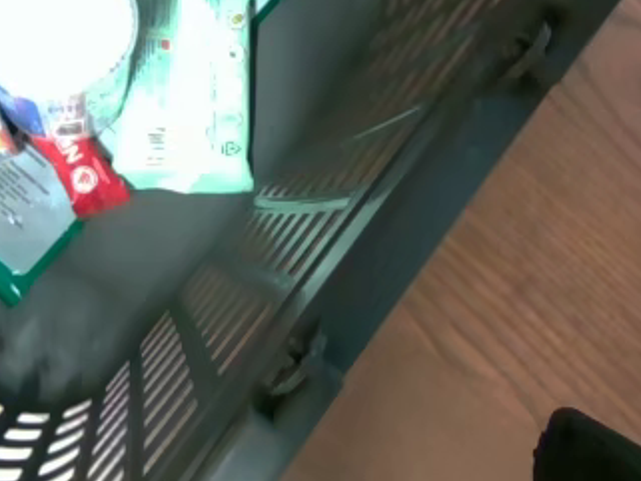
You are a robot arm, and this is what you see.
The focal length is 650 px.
**Who's farther from the camera here, pixel (390, 288) or pixel (34, 164)?**
pixel (34, 164)

**Which of pixel (410, 184) or pixel (44, 316) is the shorter distance from the camera?**
pixel (410, 184)

**Kindly provide the distance between pixel (98, 216) and pixel (34, 164). (Unit: millimetres)**
48 mm

**how far apart pixel (390, 288) and pixel (628, 448)
(Unit: millimetres)**
83 mm

